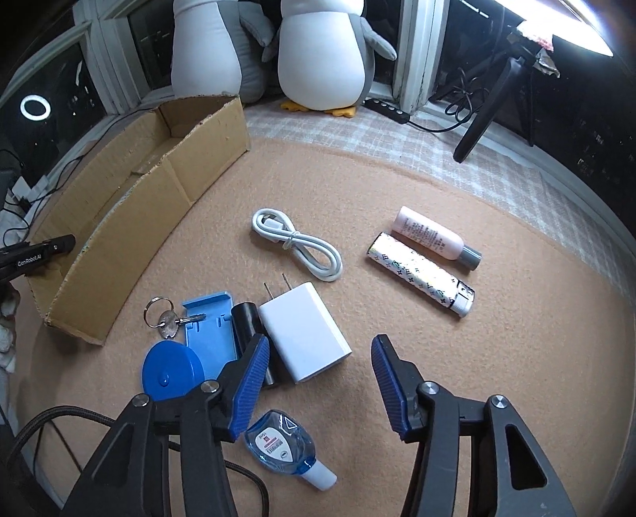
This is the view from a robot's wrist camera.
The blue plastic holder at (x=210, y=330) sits 144 millimeters from the camera.
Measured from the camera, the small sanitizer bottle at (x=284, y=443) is 104 millimeters away.
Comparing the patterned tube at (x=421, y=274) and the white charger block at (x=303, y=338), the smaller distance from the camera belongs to the white charger block.
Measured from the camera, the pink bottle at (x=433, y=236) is 159 millimeters away.
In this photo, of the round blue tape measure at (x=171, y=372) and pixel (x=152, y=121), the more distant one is pixel (x=152, y=121).
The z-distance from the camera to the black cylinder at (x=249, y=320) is 137 millimeters.
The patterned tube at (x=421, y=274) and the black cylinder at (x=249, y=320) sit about 112 millimeters from each other.
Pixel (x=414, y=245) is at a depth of 173 millimeters.
